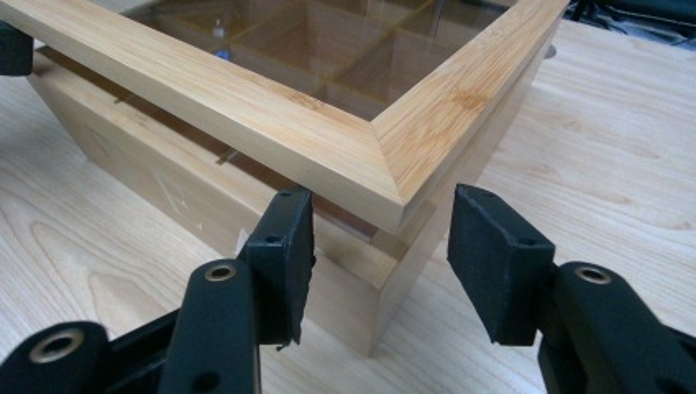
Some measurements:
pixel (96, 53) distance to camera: 12.5 centimetres
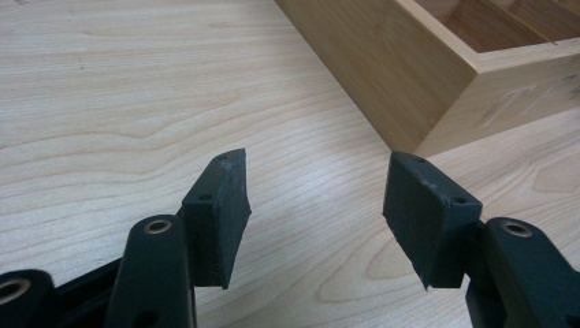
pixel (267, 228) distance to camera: 15.1 centimetres
